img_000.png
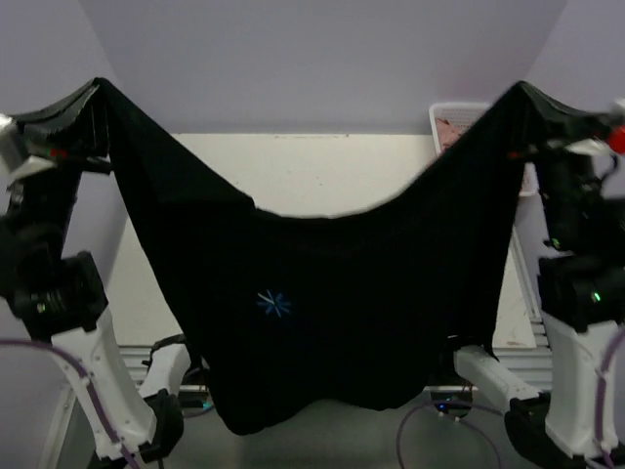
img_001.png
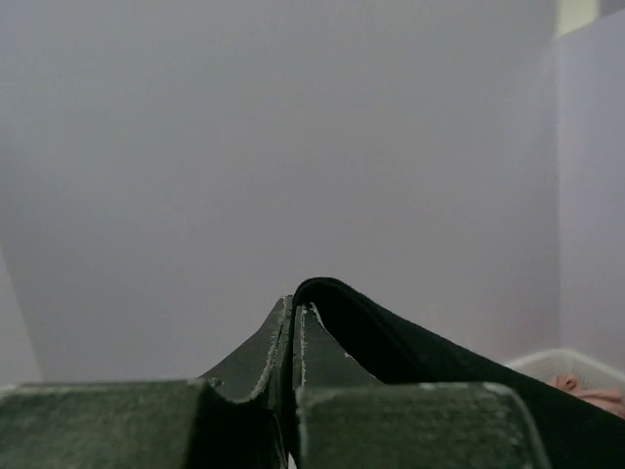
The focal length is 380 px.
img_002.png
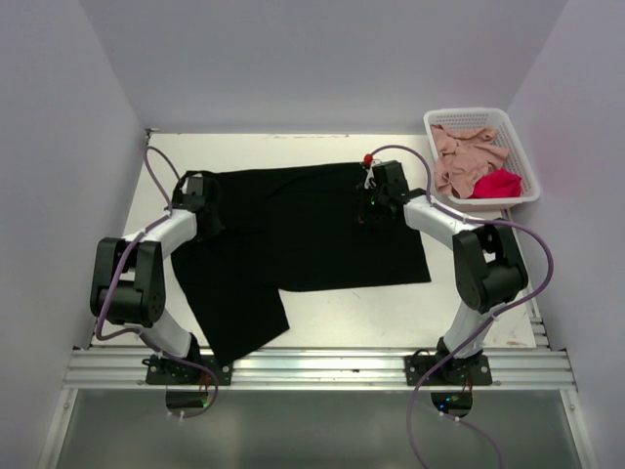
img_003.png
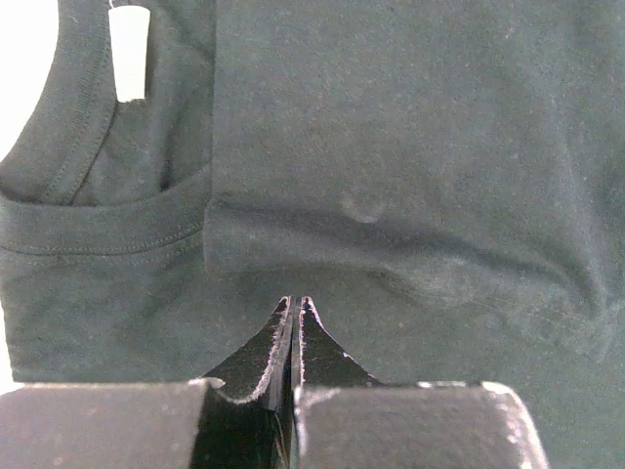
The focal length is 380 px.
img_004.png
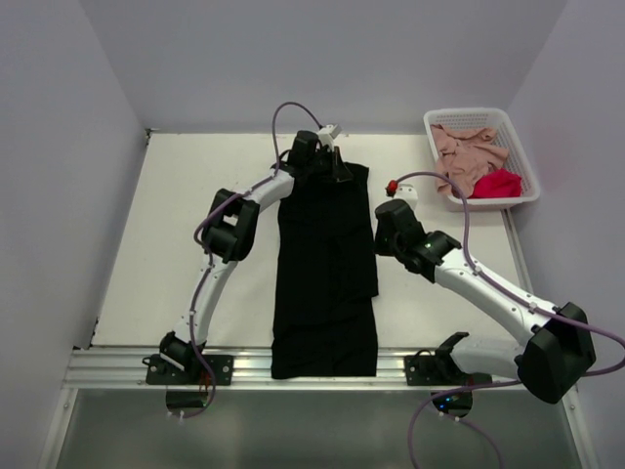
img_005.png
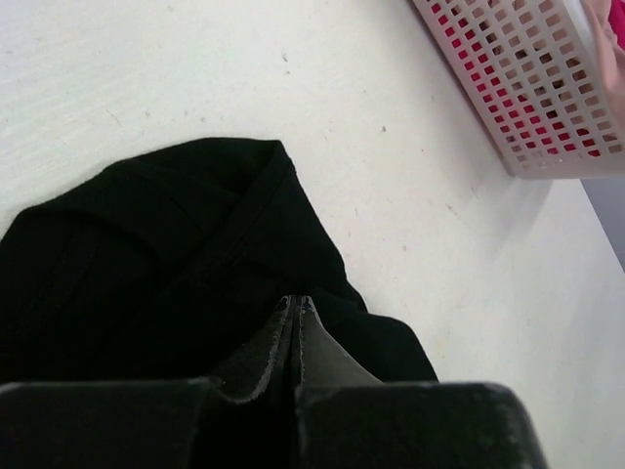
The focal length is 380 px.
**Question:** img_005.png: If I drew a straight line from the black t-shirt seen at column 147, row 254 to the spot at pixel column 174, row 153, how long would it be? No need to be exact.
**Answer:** 48 mm

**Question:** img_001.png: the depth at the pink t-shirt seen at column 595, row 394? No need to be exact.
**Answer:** 903 mm

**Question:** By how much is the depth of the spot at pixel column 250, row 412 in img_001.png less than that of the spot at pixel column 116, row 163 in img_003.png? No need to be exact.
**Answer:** 111 mm

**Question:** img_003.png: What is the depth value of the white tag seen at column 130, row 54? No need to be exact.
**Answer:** 141 mm

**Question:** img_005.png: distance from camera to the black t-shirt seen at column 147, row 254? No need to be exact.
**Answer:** 150 mm

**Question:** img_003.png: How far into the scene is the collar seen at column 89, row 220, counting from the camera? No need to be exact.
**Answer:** 152 mm

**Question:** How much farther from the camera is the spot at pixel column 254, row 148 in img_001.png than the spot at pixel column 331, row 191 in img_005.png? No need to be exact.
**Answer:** 489 mm

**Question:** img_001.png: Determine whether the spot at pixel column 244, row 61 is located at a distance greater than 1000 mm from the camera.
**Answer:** no

